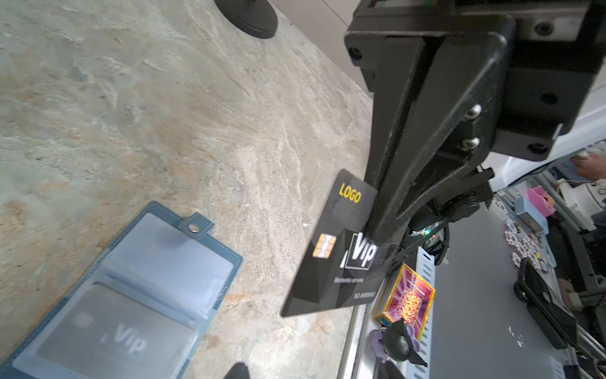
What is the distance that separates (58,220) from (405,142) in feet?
0.901

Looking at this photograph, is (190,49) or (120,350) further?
(190,49)

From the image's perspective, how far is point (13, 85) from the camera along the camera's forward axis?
0.268 meters

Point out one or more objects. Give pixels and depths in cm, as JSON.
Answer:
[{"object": "slate-blue card holder", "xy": [205, 263], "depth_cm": 26.6}]

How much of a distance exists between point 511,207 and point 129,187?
92.3 cm

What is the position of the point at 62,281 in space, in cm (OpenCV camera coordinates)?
(-18.6, 6.7, 21.3)

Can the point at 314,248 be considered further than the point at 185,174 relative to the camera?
No

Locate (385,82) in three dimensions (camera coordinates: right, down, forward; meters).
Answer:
(0.036, -0.042, 0.121)

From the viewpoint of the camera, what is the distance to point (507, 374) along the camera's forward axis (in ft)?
1.380

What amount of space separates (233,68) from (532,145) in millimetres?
403

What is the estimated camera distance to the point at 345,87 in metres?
0.597

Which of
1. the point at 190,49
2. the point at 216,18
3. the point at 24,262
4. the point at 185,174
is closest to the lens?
the point at 24,262

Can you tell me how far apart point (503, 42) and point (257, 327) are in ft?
0.889

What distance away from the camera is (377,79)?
0.408 feet

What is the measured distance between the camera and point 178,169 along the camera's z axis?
0.310 m

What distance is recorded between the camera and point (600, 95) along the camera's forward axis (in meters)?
0.285

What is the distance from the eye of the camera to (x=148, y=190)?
0.282 metres

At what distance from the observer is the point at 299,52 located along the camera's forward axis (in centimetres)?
56.4
